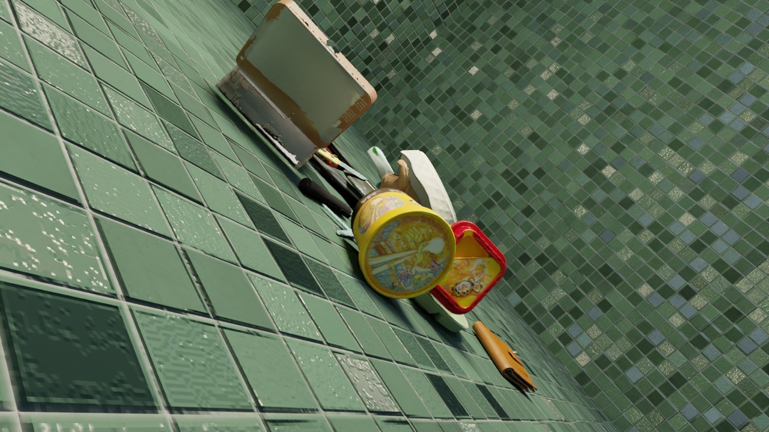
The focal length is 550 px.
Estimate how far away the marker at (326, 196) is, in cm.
79.5
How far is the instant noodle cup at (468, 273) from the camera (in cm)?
83.7
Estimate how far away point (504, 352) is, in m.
1.022
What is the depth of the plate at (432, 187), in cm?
114.5
